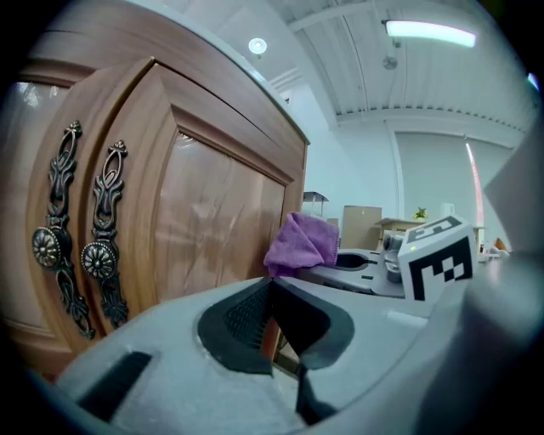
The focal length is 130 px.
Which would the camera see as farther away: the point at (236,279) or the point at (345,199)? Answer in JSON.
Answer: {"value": "point at (345,199)"}
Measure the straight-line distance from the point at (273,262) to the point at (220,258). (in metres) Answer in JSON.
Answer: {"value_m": 0.059}
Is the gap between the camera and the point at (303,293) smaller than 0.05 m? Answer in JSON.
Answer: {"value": false}
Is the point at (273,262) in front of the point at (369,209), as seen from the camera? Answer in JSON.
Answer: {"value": true}
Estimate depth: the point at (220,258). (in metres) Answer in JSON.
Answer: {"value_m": 0.128}
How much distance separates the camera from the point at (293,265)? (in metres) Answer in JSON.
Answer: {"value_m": 0.138}
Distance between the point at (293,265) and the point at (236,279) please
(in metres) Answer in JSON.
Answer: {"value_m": 0.072}
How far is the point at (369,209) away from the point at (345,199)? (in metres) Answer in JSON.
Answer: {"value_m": 0.432}
